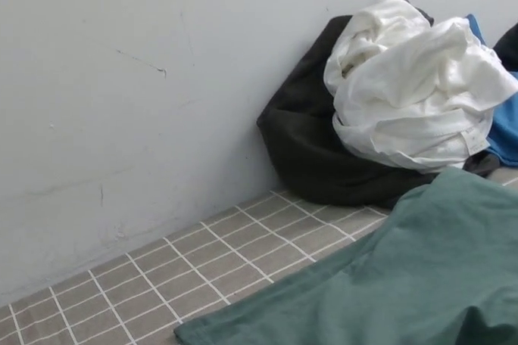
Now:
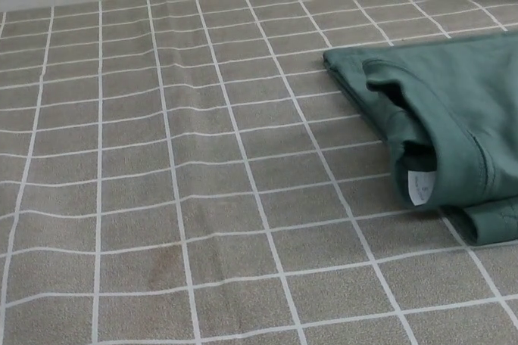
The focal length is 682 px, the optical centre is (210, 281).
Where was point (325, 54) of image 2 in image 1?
[175, 331]
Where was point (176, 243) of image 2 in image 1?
out of view
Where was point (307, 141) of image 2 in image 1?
out of view
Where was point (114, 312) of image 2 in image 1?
out of view
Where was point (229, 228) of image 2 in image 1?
out of view
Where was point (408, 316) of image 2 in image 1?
out of view
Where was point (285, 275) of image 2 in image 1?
out of view
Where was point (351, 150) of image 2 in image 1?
out of view
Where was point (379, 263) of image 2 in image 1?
out of view
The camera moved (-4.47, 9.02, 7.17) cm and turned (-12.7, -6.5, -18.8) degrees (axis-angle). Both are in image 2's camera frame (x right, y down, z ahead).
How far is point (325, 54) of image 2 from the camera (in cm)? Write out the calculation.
Same point in image 1: (175, 331)
Lens distortion: small
Corrected for the turn = (175, 331) rotated by (12.7, 6.5, 18.8) degrees = (262, 180)
Disparity in y = 180 - 54 = 126 px
Pixels from centre = 180 - 281 = -101 px
Depth = (focal length * move down - pixels from centre * move ahead) / disparity = (682 * 9.02 - (-101) * 7.17) / 126 = (6151.64 - (-724.17)) / 126 = 6875.81 / 126 = 54.6 cm
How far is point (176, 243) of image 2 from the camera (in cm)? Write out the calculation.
Same point in image 1: out of view, so can't triangulate
Estimated depth ≈ 38.1 cm
